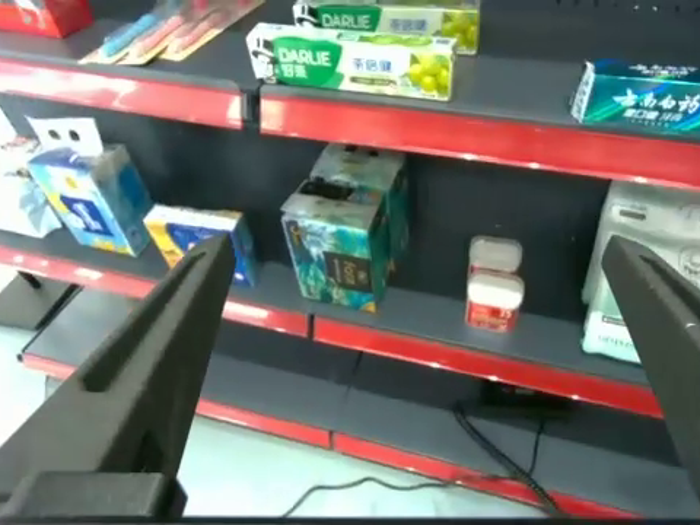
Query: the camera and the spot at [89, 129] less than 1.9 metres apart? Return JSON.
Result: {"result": true}
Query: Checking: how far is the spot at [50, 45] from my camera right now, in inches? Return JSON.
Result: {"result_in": 24.1}
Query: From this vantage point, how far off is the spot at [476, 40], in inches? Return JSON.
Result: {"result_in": 20.8}
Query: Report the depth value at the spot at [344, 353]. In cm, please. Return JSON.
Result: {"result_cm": 111.2}
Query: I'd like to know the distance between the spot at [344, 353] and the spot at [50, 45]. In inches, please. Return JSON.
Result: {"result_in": 30.8}
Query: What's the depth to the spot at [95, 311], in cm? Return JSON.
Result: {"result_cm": 120.8}
